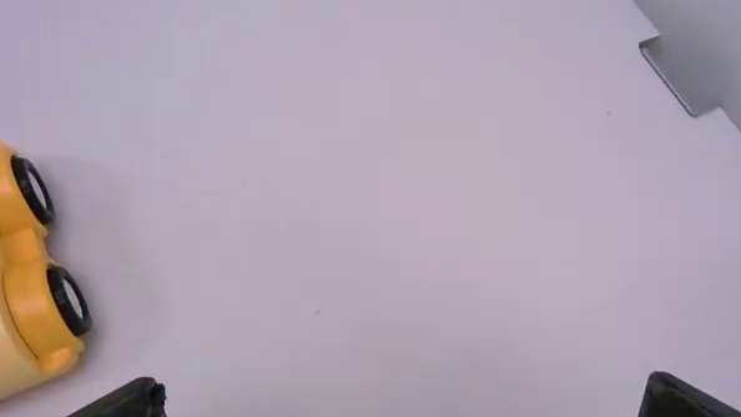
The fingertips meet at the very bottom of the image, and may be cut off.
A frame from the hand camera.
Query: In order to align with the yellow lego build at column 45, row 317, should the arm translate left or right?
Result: Should be left.
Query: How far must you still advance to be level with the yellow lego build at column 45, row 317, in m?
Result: About 0.058 m.
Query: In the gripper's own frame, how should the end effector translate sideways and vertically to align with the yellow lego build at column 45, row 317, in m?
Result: The gripper should go 0.117 m left and 0.023 m down.
